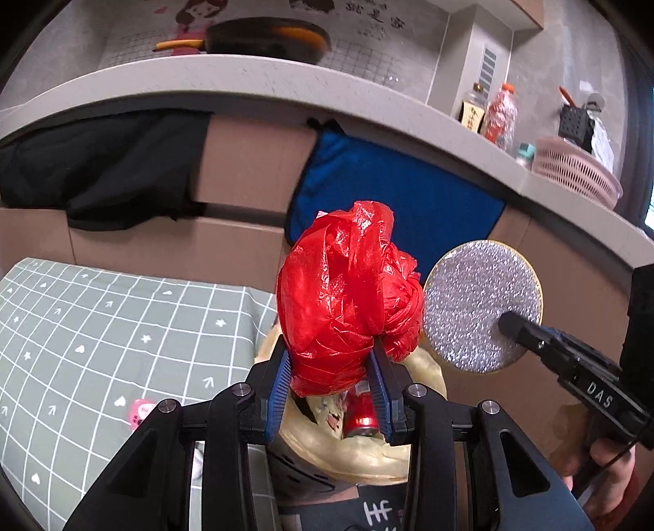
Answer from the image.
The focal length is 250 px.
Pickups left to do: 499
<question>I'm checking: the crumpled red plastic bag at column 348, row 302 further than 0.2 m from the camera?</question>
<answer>no</answer>
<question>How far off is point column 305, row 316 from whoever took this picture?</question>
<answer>around 0.094 m</answer>
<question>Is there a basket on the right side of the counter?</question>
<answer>Yes, there is a basket on the right side of the counter.</answer>
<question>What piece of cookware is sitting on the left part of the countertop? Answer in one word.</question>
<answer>Pan</answer>
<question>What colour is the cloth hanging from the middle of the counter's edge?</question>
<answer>The cloth hanging there is blue.</answer>
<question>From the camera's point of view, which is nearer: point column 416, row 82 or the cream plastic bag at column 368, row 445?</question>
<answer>the cream plastic bag at column 368, row 445</answer>
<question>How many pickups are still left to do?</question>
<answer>There are 499 pickups left to do.</answer>
